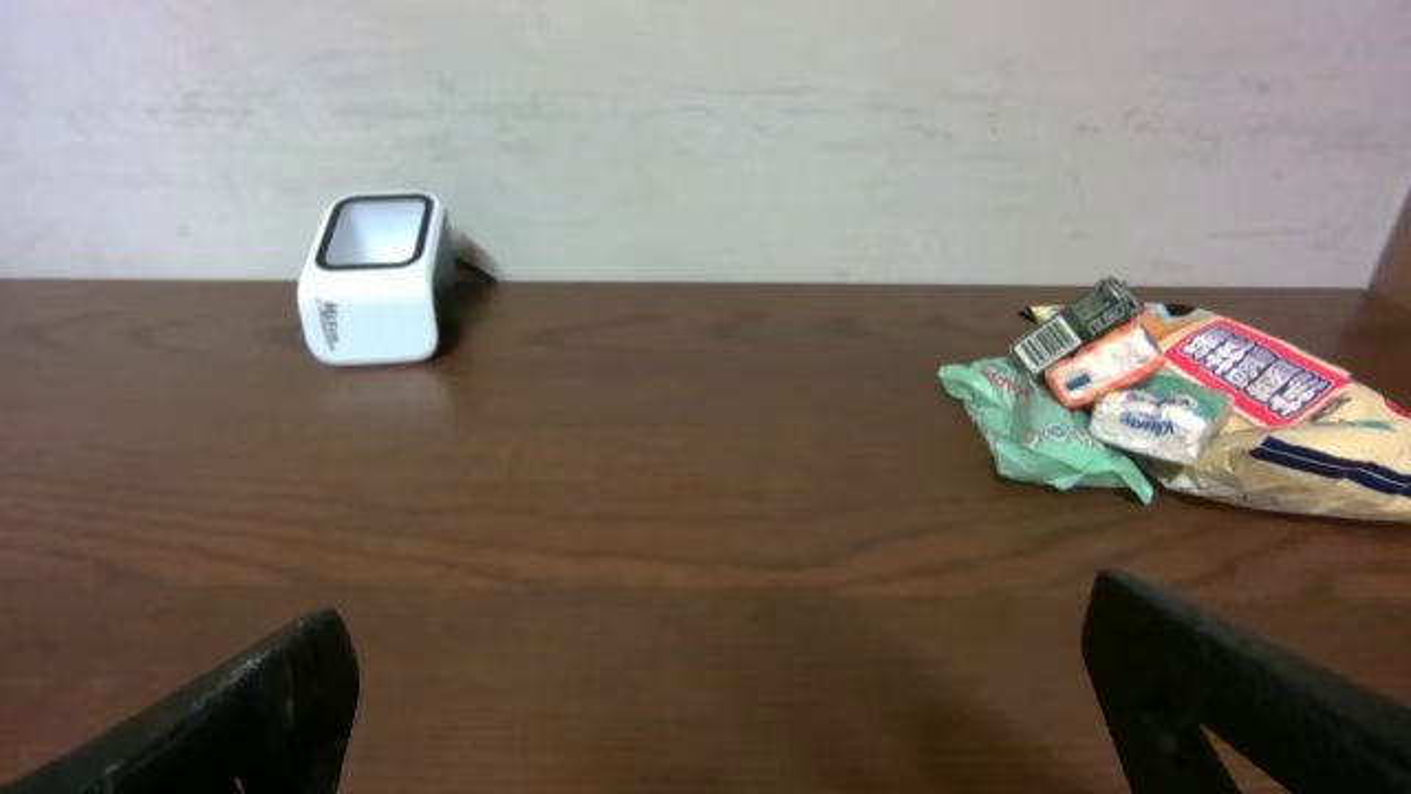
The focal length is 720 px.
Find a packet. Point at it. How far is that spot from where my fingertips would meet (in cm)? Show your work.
Where the fingertips would meet: at (697, 656), depth: about 9.5 cm
Packet: at (1046, 448), depth: about 36.7 cm
Ahead = object depth - fingertip depth = 36.7 - 9.5 = 27.2 cm
Right of the fingertips: about 17.9 cm
Down from the fingertips: about -0.7 cm
Total distance = sqrt(ahead^2 + right^2 + down^2) = sqrt(27.2^2 + 17.9^2 + (-0.7)^2) = 32.6 cm
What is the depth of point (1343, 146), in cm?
54.6
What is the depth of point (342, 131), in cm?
55.2
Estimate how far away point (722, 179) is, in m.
0.57
